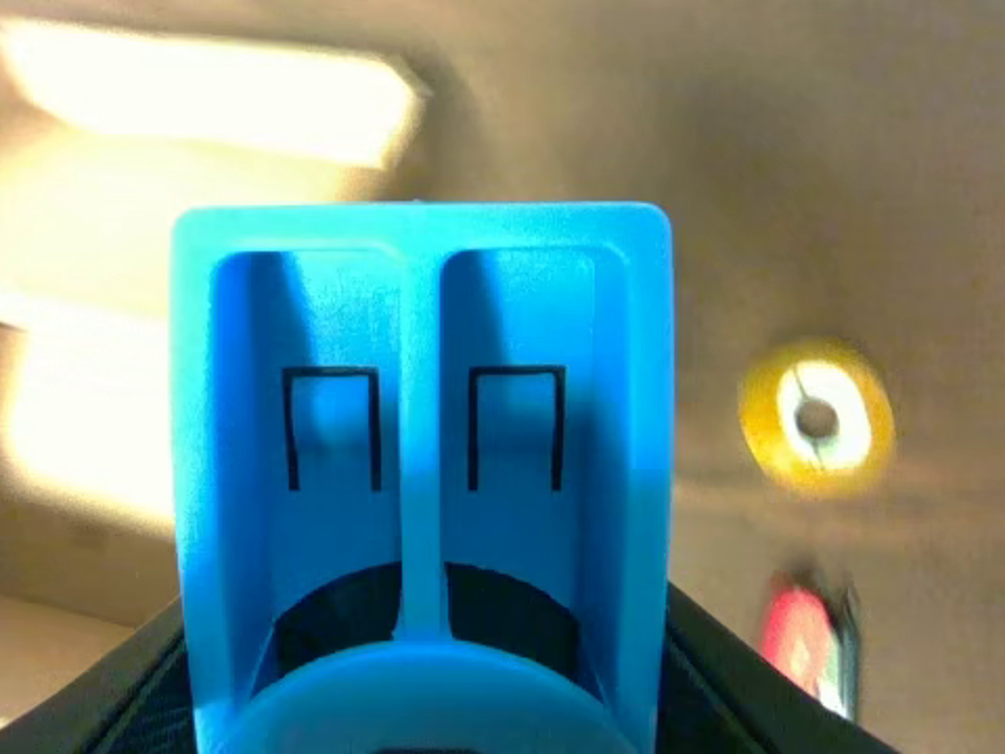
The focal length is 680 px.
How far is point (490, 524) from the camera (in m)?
0.082
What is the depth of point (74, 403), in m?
0.336
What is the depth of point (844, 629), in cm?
26.5
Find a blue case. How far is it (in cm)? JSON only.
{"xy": [423, 344], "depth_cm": 6.9}
